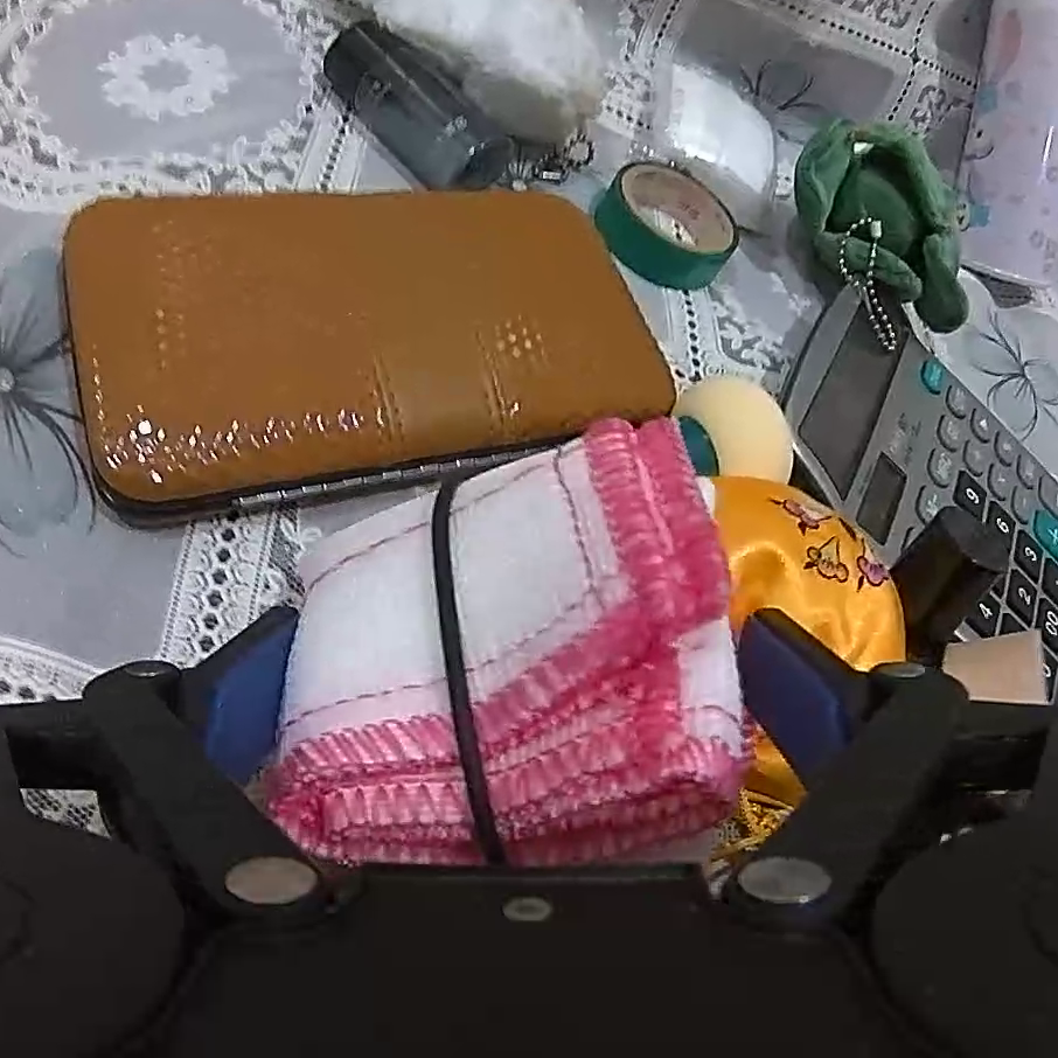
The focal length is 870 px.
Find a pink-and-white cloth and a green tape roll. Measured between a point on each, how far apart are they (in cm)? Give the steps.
Pink-and-white cloth: at (591, 573), depth ≈ 10.8 cm
Green tape roll: at (662, 225), depth ≈ 27.3 cm
Gap across the image ≈ 8.9 cm
Depth gap = 27.3 - 10.8 = 16.5 cm
Distance = sqrt(gap across the image^2 + depth gap^2) = sqrt(8.9^2 + 16.5^2) = 18.7 cm
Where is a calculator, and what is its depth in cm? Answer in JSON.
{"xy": [896, 442], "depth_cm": 25.7}
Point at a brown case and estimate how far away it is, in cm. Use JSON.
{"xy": [279, 347], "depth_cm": 17.9}
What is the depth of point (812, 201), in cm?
28.3
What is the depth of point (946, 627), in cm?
18.8
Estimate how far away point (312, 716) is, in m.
0.108
